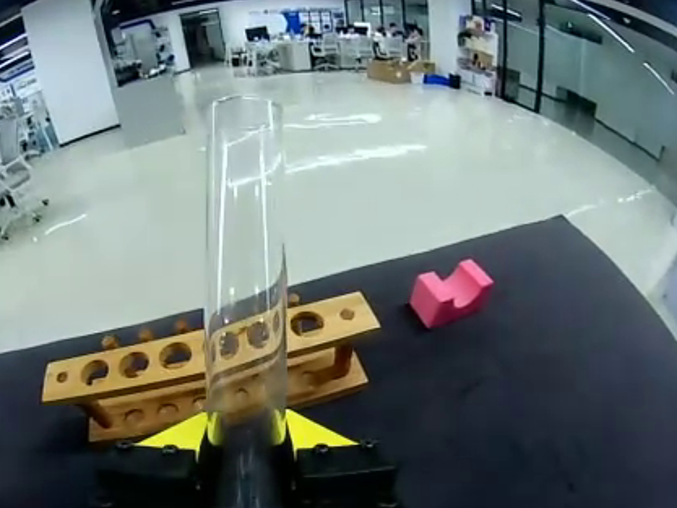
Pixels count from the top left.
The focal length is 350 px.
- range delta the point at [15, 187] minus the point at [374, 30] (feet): -14.0
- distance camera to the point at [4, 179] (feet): 5.8
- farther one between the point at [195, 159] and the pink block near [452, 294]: point at [195, 159]
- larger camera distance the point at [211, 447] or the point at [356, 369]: point at [356, 369]
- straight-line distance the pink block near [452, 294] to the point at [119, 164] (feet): 11.1
